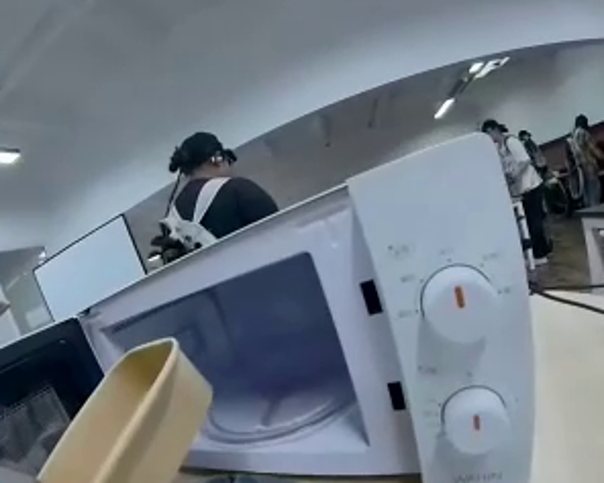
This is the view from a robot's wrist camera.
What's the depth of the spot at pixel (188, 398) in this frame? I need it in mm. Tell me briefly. The spot at pixel (188, 398) lies at roughly 169 mm from the camera.
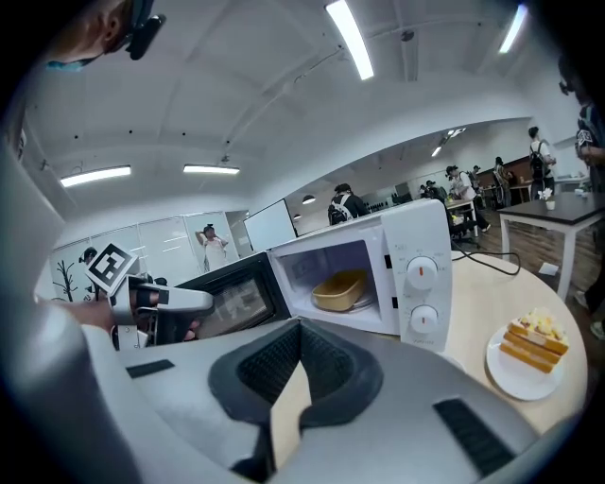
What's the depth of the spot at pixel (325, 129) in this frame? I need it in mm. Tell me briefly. The spot at pixel (325, 129) lies at roughly 2410 mm from the camera.
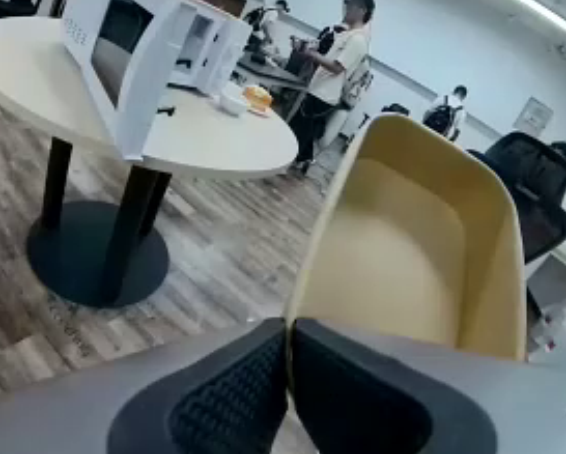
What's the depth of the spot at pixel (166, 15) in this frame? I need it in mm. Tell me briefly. The spot at pixel (166, 15) lies at roughly 310 mm from the camera.
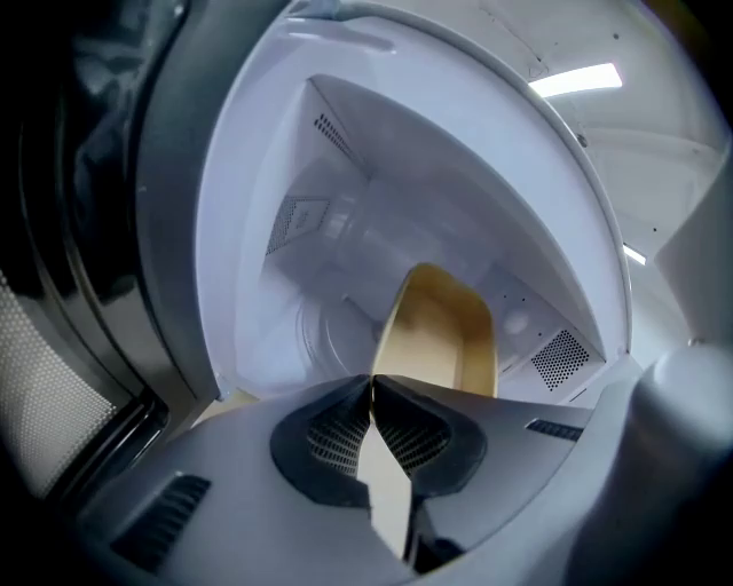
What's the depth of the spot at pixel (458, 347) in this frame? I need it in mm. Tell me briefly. The spot at pixel (458, 347) lies at roughly 168 mm from the camera.
